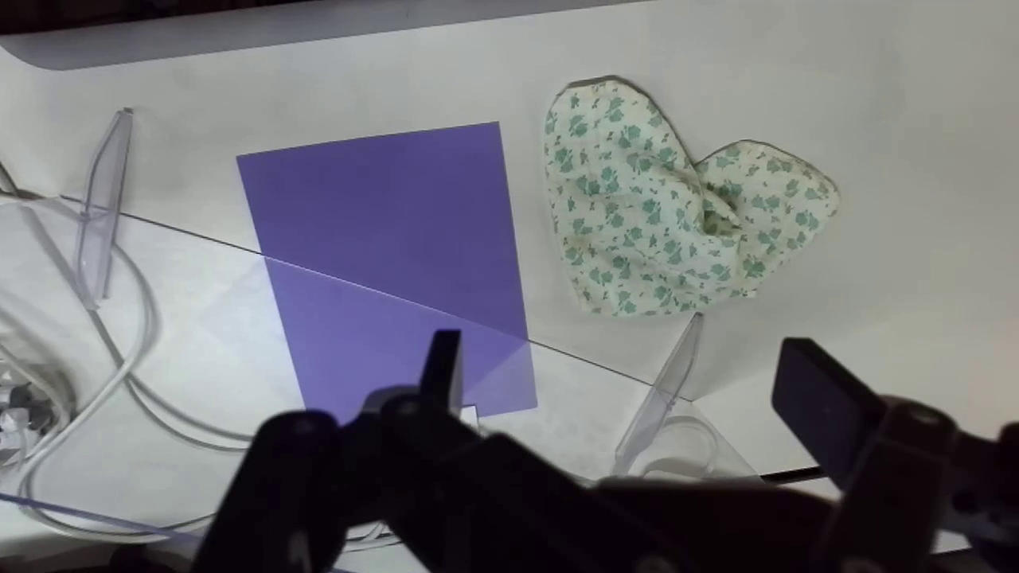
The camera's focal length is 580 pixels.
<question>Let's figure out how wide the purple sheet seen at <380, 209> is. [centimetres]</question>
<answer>25.6</answer>
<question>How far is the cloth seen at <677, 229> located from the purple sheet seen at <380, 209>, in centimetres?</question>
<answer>30.5</answer>
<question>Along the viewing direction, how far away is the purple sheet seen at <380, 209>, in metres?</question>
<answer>0.595</answer>
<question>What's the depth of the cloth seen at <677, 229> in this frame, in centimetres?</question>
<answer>59.9</answer>
